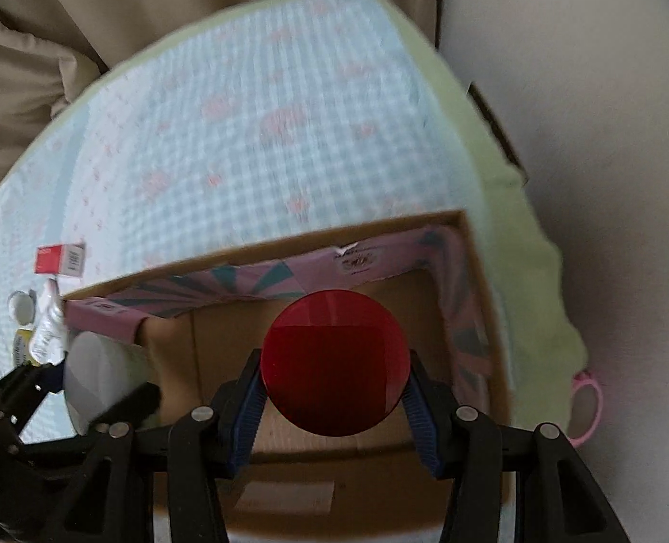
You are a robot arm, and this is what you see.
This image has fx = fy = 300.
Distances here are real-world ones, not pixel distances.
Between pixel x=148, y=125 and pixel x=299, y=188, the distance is 27 centimeters.
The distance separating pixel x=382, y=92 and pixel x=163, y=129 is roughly 28 centimeters.
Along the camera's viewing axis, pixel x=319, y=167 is 26 centimeters out.
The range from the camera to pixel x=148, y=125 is 32 centimeters.
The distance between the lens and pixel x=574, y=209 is 31 centimeters.
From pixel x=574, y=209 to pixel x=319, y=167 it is 36 centimeters.
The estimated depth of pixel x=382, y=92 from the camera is 27 centimeters.
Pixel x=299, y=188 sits 26 centimeters from the camera.
